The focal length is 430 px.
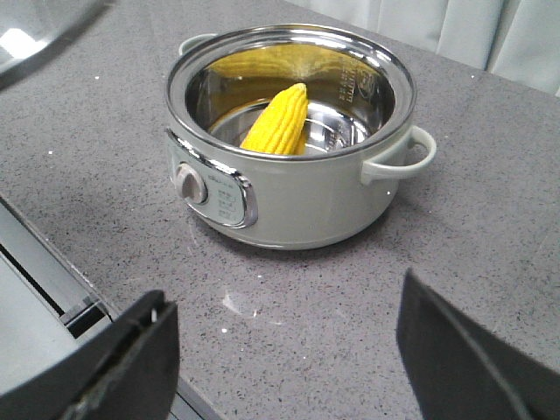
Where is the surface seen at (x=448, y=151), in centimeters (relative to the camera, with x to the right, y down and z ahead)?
(21.8, -6.1, 55.1)

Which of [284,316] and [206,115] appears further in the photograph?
[206,115]

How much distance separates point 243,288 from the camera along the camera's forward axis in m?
0.409

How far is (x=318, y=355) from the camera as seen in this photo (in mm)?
363

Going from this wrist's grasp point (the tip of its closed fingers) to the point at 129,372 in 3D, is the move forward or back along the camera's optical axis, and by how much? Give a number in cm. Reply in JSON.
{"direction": "back", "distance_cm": 3.2}

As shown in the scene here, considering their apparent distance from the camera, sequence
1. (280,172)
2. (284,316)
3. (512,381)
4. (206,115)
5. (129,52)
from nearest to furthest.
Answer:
(512,381) → (280,172) → (284,316) → (206,115) → (129,52)

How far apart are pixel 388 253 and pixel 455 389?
36.4cm

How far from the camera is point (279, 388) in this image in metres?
0.344

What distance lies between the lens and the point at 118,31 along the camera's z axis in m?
0.780

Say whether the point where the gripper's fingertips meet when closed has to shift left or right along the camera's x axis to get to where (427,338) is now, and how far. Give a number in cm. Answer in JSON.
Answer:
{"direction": "right", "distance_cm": 3.0}

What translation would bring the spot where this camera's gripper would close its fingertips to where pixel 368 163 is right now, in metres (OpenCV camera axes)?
(0.071, -0.062, 0.233)

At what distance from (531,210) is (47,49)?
76.3 centimetres

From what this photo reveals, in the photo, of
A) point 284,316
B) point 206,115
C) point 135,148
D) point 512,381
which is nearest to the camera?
point 512,381

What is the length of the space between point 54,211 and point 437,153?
460 mm

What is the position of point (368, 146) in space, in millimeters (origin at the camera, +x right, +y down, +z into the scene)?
(73, -43, 345)

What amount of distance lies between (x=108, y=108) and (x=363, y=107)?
360mm

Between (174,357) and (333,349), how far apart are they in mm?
279

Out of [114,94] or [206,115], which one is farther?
[114,94]

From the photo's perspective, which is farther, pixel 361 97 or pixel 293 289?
pixel 361 97

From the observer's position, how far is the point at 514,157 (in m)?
0.543

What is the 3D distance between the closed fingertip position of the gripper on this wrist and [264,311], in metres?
0.284

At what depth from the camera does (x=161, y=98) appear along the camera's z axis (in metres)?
0.633

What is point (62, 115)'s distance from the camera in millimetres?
603

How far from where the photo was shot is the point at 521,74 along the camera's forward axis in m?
0.662

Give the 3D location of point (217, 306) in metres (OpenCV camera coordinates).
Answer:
(-0.055, 0.098, 0.395)

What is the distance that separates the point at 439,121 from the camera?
1.959 feet

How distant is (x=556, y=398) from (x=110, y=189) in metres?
0.498
